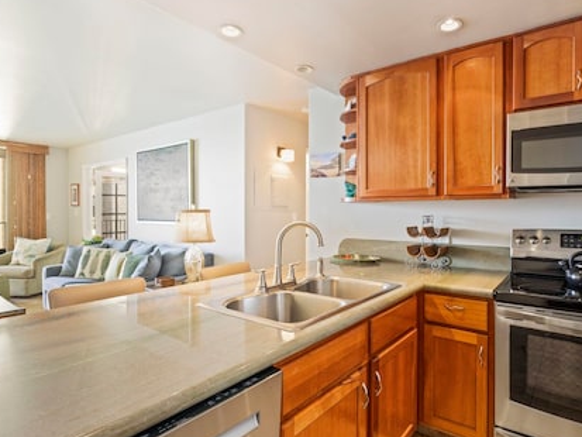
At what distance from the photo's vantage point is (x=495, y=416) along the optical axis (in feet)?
5.16

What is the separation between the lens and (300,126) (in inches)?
191

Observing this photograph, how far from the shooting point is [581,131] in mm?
1573

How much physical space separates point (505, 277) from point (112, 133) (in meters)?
5.92

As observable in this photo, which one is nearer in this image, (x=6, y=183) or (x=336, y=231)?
(x=336, y=231)

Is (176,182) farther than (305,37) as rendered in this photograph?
Yes

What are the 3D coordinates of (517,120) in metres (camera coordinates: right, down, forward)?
(1.22, -0.53, 1.75)

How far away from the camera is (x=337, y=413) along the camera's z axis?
4.16 ft

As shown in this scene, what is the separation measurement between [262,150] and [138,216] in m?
2.42

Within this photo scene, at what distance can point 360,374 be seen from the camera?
139cm

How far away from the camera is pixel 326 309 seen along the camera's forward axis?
1.56 metres

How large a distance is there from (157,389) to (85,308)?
83cm

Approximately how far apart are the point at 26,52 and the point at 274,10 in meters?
2.26

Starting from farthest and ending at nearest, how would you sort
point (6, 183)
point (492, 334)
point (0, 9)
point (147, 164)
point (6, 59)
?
point (6, 183)
point (147, 164)
point (6, 59)
point (0, 9)
point (492, 334)

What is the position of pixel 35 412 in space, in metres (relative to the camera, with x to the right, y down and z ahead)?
(-0.47, 0.36, 0.75)

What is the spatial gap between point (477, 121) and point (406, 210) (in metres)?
0.82

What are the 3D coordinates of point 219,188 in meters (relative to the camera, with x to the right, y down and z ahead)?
(-0.83, -0.37, 4.53)

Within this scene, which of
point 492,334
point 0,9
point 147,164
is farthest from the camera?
point 147,164

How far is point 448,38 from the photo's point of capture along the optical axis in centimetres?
189

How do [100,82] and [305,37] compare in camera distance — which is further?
[100,82]

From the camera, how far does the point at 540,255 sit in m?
1.82

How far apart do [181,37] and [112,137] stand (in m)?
4.31

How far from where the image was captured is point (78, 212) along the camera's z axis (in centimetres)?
732
